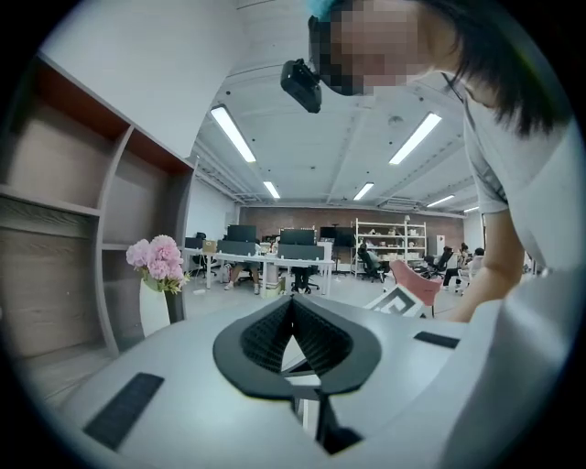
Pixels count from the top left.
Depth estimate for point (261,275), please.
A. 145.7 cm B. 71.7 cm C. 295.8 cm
C. 295.8 cm
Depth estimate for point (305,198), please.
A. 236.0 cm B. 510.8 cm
B. 510.8 cm
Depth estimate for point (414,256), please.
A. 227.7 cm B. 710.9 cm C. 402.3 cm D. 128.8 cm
C. 402.3 cm
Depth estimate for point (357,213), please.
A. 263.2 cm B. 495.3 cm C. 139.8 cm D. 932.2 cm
B. 495.3 cm
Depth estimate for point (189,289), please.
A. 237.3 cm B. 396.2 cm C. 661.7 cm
A. 237.3 cm
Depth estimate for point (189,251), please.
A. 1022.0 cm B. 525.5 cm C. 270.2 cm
C. 270.2 cm
